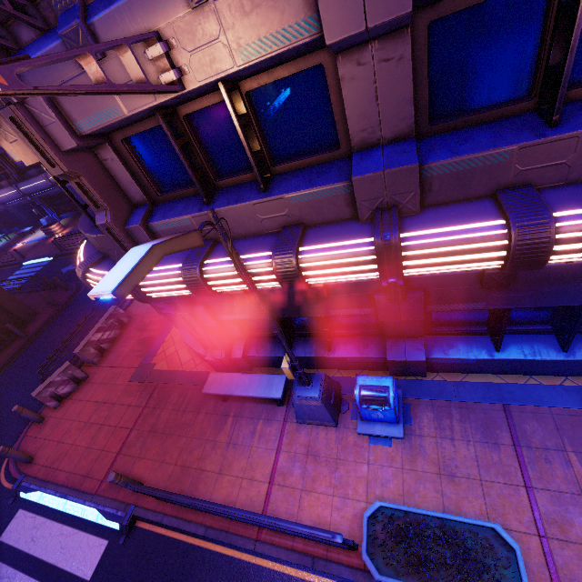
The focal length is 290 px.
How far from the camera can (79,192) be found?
5395mm

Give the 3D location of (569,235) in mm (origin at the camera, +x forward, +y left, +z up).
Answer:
(3312, -3173, 637)

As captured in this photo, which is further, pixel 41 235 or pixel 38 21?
pixel 41 235

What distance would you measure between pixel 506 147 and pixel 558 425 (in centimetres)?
562

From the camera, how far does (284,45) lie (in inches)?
131

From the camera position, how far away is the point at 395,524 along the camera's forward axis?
4965 mm

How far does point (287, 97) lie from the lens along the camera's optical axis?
14.2ft

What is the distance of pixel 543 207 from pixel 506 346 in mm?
4171

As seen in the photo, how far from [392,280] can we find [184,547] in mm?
7401

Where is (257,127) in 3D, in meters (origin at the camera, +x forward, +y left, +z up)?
(4.61, 0.53, 2.58)

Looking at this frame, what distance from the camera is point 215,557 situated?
620 centimetres

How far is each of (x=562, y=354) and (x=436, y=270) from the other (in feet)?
14.2

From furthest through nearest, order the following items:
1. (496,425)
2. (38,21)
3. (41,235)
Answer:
(41,235) → (496,425) → (38,21)

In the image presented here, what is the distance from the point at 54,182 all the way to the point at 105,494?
3100 cm

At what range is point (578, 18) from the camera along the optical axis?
2.80 meters

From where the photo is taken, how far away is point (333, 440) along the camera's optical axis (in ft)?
22.7

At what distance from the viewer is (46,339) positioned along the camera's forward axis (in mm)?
15078

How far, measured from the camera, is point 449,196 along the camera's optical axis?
163 inches

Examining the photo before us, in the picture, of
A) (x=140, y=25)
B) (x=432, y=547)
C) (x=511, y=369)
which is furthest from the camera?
(x=511, y=369)

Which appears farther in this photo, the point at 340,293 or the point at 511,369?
the point at 511,369

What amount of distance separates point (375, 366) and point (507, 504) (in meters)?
3.49

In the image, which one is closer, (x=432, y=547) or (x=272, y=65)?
(x=272, y=65)

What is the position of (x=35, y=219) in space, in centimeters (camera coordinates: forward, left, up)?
(3409, 2999, 836)
